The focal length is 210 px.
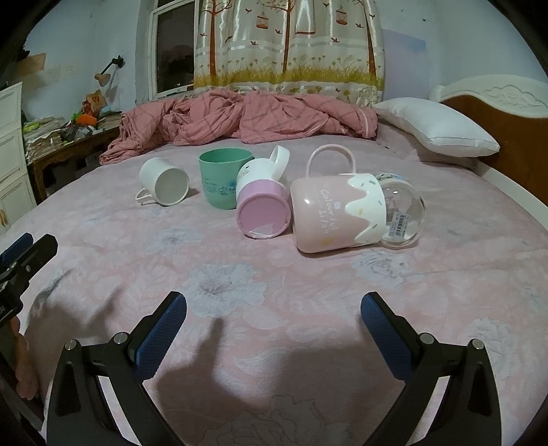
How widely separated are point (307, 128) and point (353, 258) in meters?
0.890

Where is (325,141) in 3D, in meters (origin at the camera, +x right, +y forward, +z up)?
(0.221, 0.833, 0.388)

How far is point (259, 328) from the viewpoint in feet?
0.458

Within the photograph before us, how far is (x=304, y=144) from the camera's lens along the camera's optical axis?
76.4 centimetres

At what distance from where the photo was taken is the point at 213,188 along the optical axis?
0.323m

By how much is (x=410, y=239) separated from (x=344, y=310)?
0.444 ft

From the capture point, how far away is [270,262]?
21.2 centimetres

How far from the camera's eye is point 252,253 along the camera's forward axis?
228mm

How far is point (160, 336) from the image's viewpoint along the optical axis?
7.3 centimetres

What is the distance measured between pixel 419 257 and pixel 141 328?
25.6cm

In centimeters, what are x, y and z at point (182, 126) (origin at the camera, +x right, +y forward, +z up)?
(-49.1, 94.6, 55.8)

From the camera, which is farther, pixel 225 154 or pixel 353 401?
pixel 225 154

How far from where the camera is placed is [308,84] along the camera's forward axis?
1021 millimetres

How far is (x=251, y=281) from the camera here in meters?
0.185

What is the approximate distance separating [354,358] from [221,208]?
11.71 inches

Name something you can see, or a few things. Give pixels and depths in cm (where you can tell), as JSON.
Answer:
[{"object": "pink mug", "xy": [336, 213], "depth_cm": 18.9}, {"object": "headboard", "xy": [497, 100]}, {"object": "pillow", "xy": [435, 127], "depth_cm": 49.6}]

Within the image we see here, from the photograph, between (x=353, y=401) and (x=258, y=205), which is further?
(x=258, y=205)
